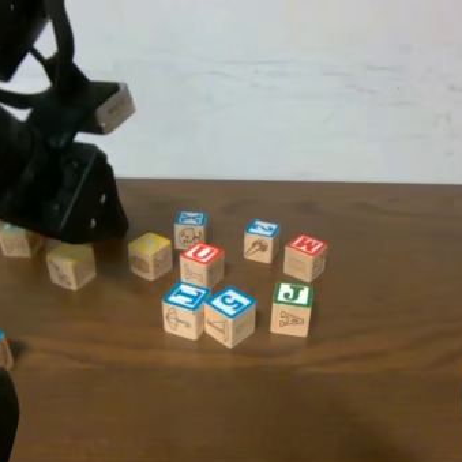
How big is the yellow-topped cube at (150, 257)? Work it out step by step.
True size ≈ 4.4 cm
Opposite edges: (148, 233), (152, 279)
Size in pixels = √((152 - 148)² + (279 - 233)²) = 46 px
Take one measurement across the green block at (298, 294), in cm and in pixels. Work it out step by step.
True size ≈ 3.0 cm
Opposite edges: (275, 292), (313, 296)
Size in pixels = √((313 - 275)² + (296 - 292)²) = 38 px
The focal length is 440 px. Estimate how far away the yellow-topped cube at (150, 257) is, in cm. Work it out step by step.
Depth = focal length · true size / size in pixels = 440 · 4.4 / 46 = 42.1 cm
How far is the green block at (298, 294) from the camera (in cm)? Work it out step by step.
Depth = focal length · true size / size in pixels = 440 · 3.0 / 38 = 34.7 cm
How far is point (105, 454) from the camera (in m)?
0.265
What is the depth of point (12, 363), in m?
0.325
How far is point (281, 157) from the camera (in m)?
0.614
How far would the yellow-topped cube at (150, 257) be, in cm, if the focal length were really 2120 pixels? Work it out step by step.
Depth = focal length · true size / size in pixels = 2120 · 4.4 / 46 = 202.8 cm
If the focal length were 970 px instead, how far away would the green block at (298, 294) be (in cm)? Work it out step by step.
Depth = focal length · true size / size in pixels = 970 · 3.0 / 38 = 76.6 cm
